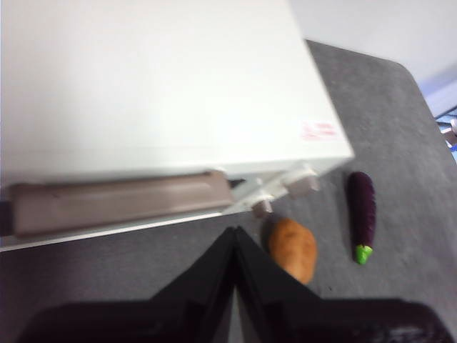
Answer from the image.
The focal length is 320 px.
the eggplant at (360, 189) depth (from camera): 57.4 centimetres
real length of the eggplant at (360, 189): 15.9 centimetres
